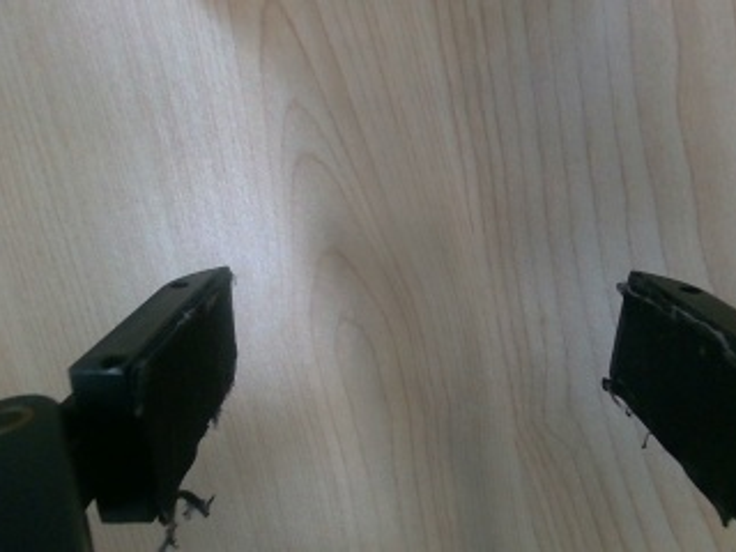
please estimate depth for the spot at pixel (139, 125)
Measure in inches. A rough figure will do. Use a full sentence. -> Looking through the camera, the spot at pixel (139, 125) is about 6 in away.
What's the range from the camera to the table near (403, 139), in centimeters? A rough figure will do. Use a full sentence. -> From the viewpoint of this photo, the table near (403, 139) is 15 cm away.
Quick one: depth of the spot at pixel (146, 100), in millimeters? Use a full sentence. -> Seen from the camera, the spot at pixel (146, 100) lies at a depth of 148 mm.
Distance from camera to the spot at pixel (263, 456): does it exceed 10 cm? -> Yes
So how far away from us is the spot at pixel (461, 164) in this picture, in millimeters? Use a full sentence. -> The range from the camera to the spot at pixel (461, 164) is 149 mm.
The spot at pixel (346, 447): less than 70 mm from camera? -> No
